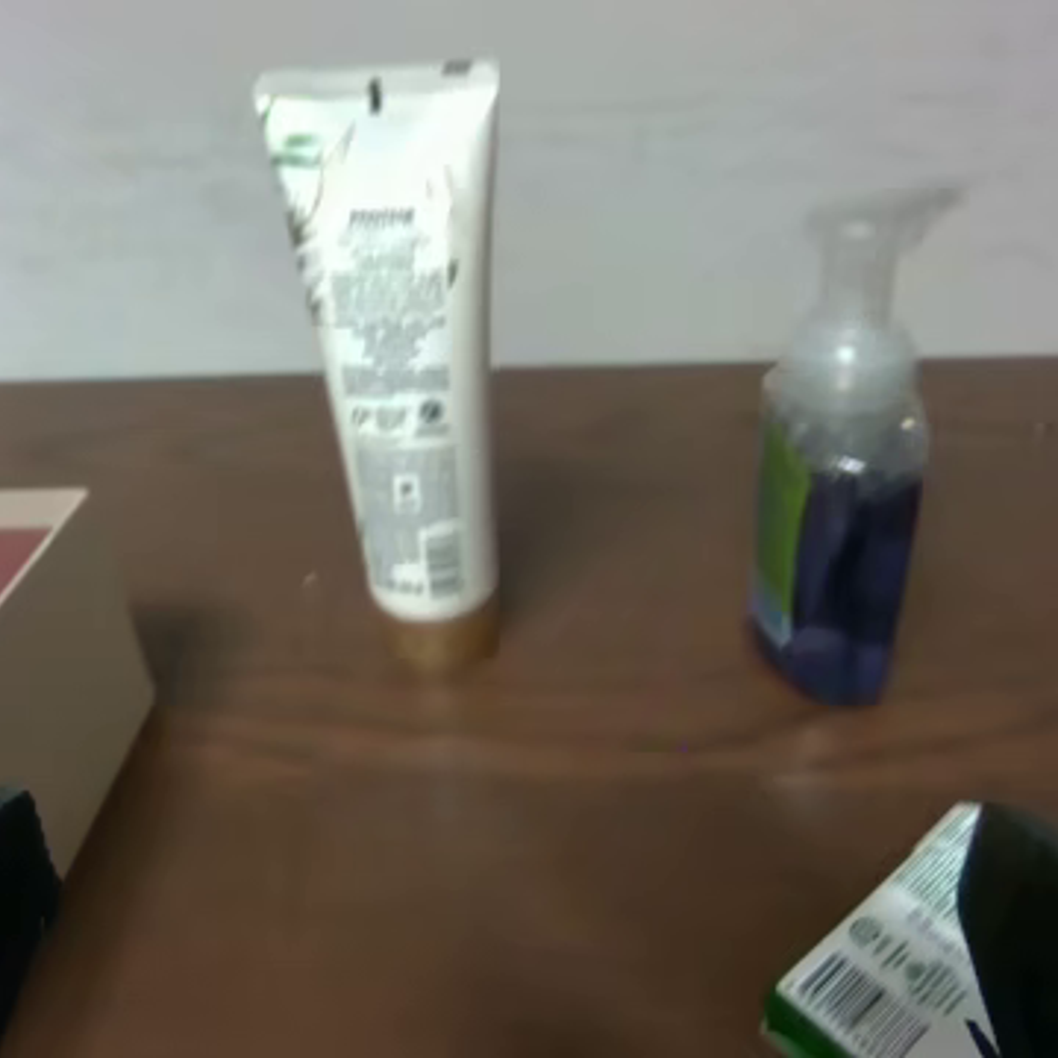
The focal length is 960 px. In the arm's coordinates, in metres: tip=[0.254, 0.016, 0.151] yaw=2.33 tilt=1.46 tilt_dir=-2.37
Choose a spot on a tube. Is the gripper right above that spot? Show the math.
Tube: at (377, 133)
Spot straight below the gripper: below the image
Error right in the image ≈ -0.032 m
Error up in the image ≈ 0.239 m
Image right, in the arm's axes = (cos(yaw), sin(yaw)) = (cos(2.33), sin(2.33)) = (-0.688, 0.725)
Image up, in the arm's axes = (-sin(yaw), cos(yaw)) = (-0.725, -0.688)
Move = error right * image right + error up * image up = -0.032 * (-0.688, 0.725) + 0.239 * (-0.725, -0.688) = (-0.151, -0.188) m
New position = tip + move = (0.254, 0.016) + (-0.151, -0.188) = (0.103, -0.172) m
Length of the move = sqrt((-0.151)^2 + (-0.188)^2) = 0.241 m
Lined up (within 0.02 m)? 0.241 >= 0.02, so no
